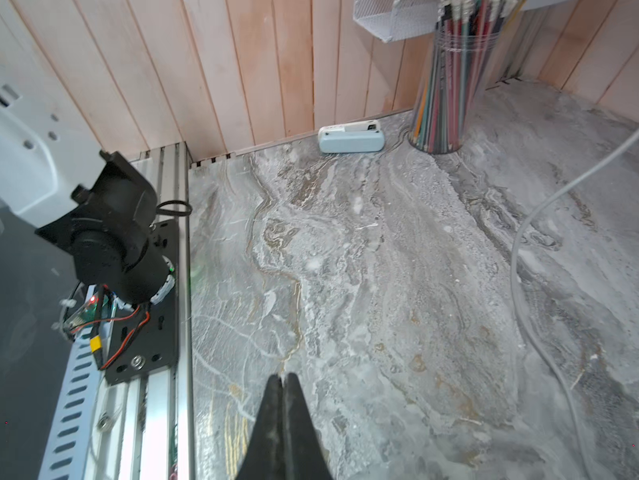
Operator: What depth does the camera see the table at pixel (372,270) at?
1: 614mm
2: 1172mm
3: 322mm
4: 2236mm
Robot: 3: 322mm
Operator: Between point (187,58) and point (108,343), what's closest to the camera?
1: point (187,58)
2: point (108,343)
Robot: 2: point (108,343)
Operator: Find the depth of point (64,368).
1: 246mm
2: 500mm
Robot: 1: 246mm
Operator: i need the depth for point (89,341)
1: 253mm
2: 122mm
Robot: 1: 253mm
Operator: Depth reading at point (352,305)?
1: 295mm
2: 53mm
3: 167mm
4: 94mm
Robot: 1: 295mm
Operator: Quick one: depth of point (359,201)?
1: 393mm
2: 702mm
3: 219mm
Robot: 1: 393mm
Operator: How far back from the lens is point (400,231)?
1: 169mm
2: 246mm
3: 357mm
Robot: 3: 357mm
